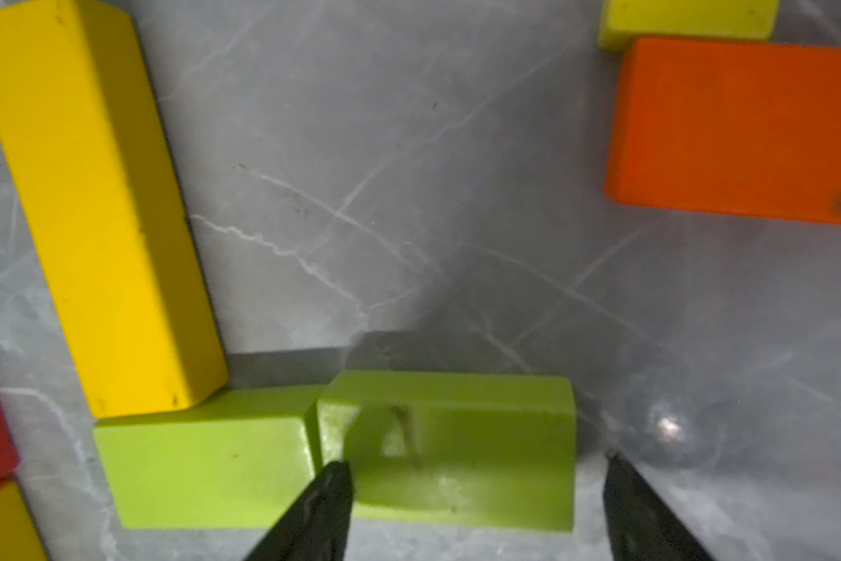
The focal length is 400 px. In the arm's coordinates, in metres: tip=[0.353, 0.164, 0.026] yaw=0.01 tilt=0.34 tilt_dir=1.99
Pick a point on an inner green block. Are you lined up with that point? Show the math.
Inner green block: pixel (209, 458)
Spot straight below the gripper: (462, 487)
Gap right in the picture ≈ -0.064 m
Gap up in the picture ≈ 0.002 m
Picture right, in the arm's axes = (cos(yaw), sin(yaw)) = (cos(0.01), sin(0.01)) = (1.000, 0.010)
Picture up, in the arm's axes = (-sin(yaw), cos(yaw)) = (-0.010, 1.000)
Move = gap right × picture right + gap up × picture up = -0.064 × (1.000, 0.010) + 0.002 × (-0.010, 1.000) = (-0.064, 0.001) m
Target = tip + move = (0.353, 0.164) + (-0.064, 0.001) = (0.289, 0.165) m
Distance to move = √((-0.064)² + 0.001²) = 0.064 m
Lined up (within 0.02 m)? 0.064 ≥ 0.02, so no
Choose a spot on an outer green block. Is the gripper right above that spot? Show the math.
Outer green block: pixel (451, 451)
Spot straight below the gripper: (462, 487)
Gap right in the picture ≈ -0.002 m
Gap up in the picture ≈ 0.011 m
Picture right, in the arm's axes = (cos(yaw), sin(yaw)) = (cos(0.01), sin(0.01)) = (1.000, 0.010)
Picture up, in the arm's axes = (-sin(yaw), cos(yaw)) = (-0.010, 1.000)
Move = gap right × picture right + gap up × picture up = -0.002 × (1.000, 0.010) + 0.011 × (-0.010, 1.000) = (-0.002, 0.011) m
Target = tip + move = (0.353, 0.164) + (-0.002, 0.011) = (0.351, 0.175) m
Distance to move = √((-0.002)² + 0.011²) = 0.011 m
Lined up (within 0.02 m)? 0.011 < 0.02, so yes
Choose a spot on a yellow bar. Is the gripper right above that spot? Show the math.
Yellow bar: pixel (90, 204)
Spot straight below the gripper: (462, 487)
Gap right in the picture ≈ -0.087 m
Gap up in the picture ≈ 0.061 m
Picture right, in the arm's axes = (cos(yaw), sin(yaw)) = (cos(0.01), sin(0.01)) = (1.000, 0.010)
Picture up, in the arm's axes = (-sin(yaw), cos(yaw)) = (-0.010, 1.000)
Move = gap right × picture right + gap up × picture up = -0.087 × (1.000, 0.010) + 0.061 × (-0.010, 1.000) = (-0.088, 0.060) m
Target = tip + move = (0.353, 0.164) + (-0.088, 0.060) = (0.265, 0.224) m
Distance to move = √((-0.088)² + 0.060²) = 0.107 m
Lined up (within 0.02 m)? 0.107 ≥ 0.02, so no
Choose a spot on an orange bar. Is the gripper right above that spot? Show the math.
Orange bar: pixel (807, 134)
Spot straight below the gripper: (462, 487)
Gap right in the picture ≈ 0.064 m
Gap up in the picture ≈ 0.074 m
Picture right, in the arm's axes = (cos(yaw), sin(yaw)) = (cos(0.01), sin(0.01)) = (1.000, 0.010)
Picture up, in the arm's axes = (-sin(yaw), cos(yaw)) = (-0.010, 1.000)
Move = gap right × picture right + gap up × picture up = 0.064 × (1.000, 0.010) + 0.074 × (-0.010, 1.000) = (0.063, 0.075) m
Target = tip + move = (0.353, 0.164) + (0.063, 0.075) = (0.416, 0.239) m
Distance to move = √(0.063² + 0.075²) = 0.098 m
Lined up (within 0.02 m)? 0.098 ≥ 0.02, so no
